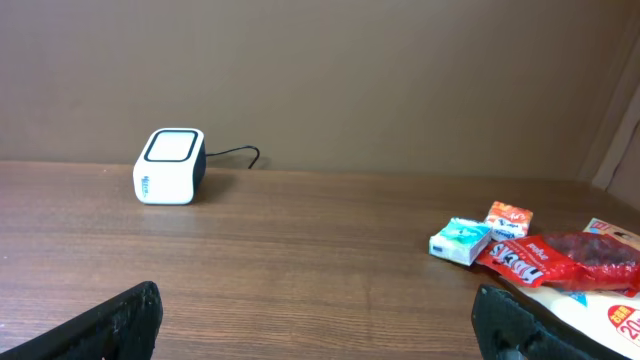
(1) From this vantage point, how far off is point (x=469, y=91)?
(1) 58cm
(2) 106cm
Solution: 1
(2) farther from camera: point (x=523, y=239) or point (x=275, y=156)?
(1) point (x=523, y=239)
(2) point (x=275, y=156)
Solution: 2
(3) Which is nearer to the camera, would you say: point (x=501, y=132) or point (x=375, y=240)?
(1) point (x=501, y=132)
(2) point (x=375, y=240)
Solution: 2
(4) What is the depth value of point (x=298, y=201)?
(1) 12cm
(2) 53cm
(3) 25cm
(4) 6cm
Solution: 2
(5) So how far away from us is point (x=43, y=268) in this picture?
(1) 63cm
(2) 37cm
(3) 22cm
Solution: 2
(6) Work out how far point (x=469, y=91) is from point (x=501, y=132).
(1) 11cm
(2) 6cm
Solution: 1
